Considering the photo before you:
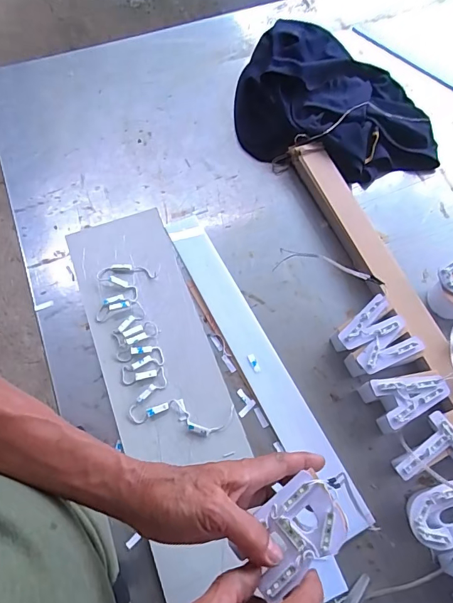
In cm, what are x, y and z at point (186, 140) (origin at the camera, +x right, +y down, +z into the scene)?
(-6.5, -26.4, 67.6)

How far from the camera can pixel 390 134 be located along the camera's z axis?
657 millimetres

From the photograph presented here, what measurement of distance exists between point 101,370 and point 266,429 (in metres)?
0.217

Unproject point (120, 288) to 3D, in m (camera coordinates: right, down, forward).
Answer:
(-0.143, -0.018, 0.558)

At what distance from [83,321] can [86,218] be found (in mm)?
164

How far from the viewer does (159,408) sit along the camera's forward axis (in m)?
0.498

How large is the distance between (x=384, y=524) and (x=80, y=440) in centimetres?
35.1

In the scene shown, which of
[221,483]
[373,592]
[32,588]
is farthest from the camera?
[373,592]

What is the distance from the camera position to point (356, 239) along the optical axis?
0.587 meters

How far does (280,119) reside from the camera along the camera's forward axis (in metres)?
0.631

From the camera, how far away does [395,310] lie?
0.520 metres

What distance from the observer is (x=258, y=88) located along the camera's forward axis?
2.139 ft

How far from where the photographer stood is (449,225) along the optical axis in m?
0.622

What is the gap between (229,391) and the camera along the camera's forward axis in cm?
51.5

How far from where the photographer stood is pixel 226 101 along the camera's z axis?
712 mm

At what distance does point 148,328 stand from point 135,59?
20.40 inches

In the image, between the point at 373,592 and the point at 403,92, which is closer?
the point at 373,592

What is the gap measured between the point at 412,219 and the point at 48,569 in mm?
612

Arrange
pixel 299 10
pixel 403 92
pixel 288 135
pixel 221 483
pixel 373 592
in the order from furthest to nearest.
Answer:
pixel 299 10
pixel 403 92
pixel 288 135
pixel 373 592
pixel 221 483

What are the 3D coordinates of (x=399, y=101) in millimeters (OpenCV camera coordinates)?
(296, -342, 708)

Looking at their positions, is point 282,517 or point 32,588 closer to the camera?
point 32,588

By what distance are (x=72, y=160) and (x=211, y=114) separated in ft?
0.797

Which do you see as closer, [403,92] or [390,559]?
[390,559]
